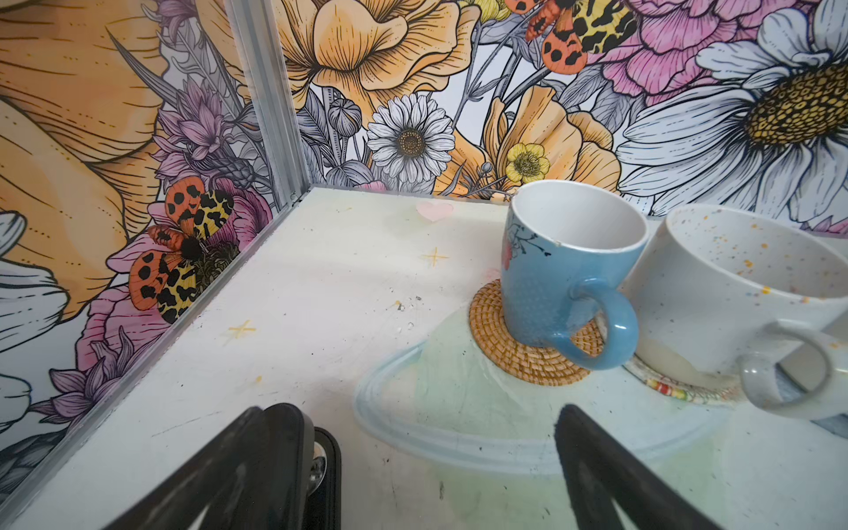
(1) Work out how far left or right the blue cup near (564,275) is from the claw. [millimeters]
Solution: Right by 90 mm
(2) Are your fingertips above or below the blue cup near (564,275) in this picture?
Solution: Below
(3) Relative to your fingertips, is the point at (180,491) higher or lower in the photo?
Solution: Lower
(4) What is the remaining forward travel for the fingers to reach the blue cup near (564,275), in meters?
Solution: 0.088 m
